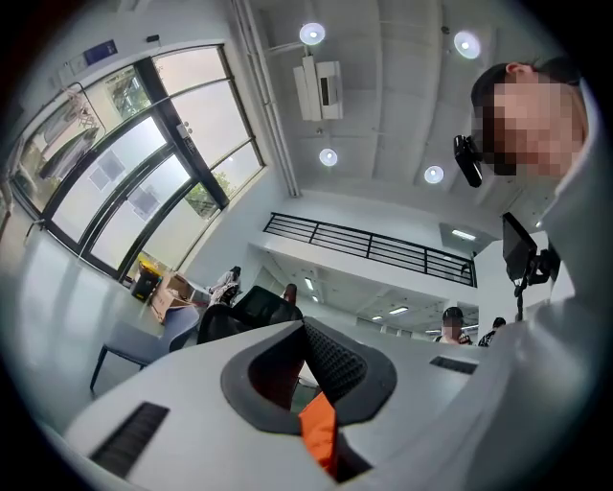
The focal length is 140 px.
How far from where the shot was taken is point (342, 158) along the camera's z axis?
4579mm

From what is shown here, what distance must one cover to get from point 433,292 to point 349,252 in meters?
2.236

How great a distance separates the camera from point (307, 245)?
3.684 meters

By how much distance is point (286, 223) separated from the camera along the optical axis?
4.425 metres

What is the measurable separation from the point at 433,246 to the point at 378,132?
3694 millimetres

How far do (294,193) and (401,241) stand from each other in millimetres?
3830

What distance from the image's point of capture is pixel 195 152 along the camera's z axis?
7.051ft

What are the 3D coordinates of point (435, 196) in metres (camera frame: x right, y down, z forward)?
(4.663, -1.778, 4.086)

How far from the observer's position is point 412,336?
640.6cm

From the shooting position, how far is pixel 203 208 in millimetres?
2841

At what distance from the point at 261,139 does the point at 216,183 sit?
1823 mm

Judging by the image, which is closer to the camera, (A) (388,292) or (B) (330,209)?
(A) (388,292)

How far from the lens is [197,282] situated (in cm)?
272.1

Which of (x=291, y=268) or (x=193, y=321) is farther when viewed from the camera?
(x=291, y=268)

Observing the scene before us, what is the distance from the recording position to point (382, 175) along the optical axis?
15.115ft

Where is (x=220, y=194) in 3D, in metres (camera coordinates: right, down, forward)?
(-2.035, -1.207, 3.041)

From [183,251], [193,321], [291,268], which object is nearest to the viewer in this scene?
[193,321]
